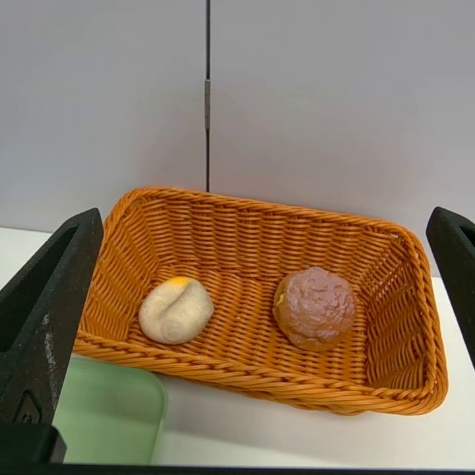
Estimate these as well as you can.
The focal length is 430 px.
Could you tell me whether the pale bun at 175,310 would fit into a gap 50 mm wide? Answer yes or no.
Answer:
No.
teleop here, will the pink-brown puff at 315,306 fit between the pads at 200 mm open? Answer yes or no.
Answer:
Yes.
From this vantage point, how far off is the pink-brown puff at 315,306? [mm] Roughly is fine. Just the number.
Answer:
367
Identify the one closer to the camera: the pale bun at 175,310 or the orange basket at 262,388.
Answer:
orange basket
